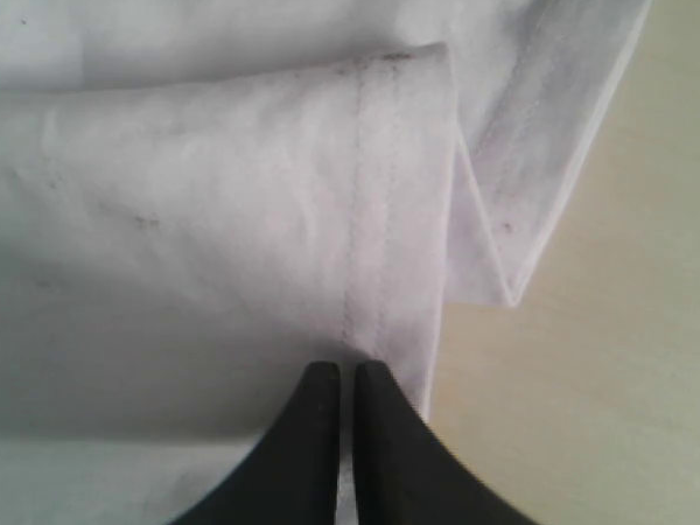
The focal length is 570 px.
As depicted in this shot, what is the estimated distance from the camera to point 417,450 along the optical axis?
84mm

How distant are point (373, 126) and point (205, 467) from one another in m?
0.08

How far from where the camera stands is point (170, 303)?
11.1 cm

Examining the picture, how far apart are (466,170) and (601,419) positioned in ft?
0.20

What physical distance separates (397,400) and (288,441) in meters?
0.02

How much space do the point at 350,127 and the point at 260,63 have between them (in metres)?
0.03

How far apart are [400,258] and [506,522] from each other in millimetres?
51

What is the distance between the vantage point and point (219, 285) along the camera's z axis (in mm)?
108

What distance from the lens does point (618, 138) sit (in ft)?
0.41

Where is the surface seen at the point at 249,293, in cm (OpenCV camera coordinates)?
(-1.9, 0.6, 10.9)

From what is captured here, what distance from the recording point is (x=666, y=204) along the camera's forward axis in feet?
0.41

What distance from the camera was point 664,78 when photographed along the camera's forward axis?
12.5 cm

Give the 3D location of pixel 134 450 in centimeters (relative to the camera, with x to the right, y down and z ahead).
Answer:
(-4.3, 3.8, 11.8)

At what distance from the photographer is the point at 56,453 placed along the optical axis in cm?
11.7

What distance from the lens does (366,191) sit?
10.4cm

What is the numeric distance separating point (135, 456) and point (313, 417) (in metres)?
0.05

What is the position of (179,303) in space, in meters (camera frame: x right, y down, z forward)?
(-0.033, 0.008, 0.111)

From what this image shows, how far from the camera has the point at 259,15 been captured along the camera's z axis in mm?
119
